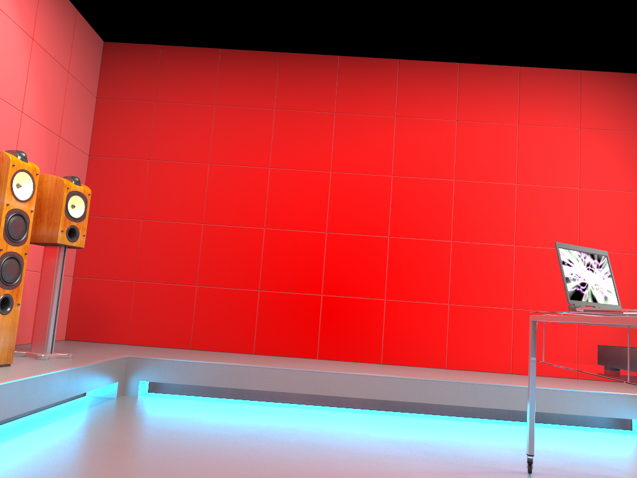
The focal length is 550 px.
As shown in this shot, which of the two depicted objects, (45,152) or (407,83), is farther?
(407,83)

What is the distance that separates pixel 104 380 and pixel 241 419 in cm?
85

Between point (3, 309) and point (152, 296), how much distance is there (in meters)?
1.76

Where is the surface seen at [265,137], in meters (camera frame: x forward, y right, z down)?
(4.54, -0.44, -0.83)

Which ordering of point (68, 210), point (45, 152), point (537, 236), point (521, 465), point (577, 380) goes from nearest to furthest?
point (521, 465)
point (68, 210)
point (45, 152)
point (577, 380)
point (537, 236)

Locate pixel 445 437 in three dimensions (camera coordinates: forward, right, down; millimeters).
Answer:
(2977, 683, 1069)

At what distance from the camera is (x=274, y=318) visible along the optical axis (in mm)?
4343

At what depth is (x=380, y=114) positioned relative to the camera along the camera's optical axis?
4.55 m

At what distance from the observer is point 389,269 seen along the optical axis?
172 inches

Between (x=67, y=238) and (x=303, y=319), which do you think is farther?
(x=303, y=319)

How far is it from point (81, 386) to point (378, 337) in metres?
2.22

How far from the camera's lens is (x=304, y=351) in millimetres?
4305

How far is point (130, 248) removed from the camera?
14.6 feet

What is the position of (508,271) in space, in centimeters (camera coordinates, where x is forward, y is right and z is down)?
(435, 150, 25)

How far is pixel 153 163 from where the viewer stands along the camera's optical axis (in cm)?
453

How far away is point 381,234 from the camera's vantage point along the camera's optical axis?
4413mm

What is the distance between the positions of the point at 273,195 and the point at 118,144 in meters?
1.36

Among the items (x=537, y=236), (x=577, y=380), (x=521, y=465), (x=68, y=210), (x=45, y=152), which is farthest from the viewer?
(x=537, y=236)

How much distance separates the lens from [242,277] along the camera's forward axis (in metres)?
4.39

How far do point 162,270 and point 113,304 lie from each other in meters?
0.47

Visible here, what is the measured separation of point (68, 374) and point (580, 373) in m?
3.60

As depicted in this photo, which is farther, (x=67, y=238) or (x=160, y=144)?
(x=160, y=144)

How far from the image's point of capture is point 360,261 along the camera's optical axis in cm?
439
